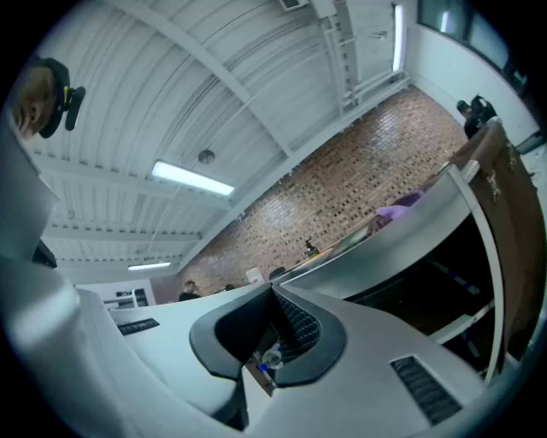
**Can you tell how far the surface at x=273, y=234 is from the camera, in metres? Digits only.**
3.505

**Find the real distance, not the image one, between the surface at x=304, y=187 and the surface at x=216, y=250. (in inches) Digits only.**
151.2

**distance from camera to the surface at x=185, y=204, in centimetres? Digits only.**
345.1

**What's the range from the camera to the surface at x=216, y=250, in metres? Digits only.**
4.752

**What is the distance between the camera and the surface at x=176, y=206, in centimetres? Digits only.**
334.0

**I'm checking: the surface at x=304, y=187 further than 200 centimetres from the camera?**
Yes.

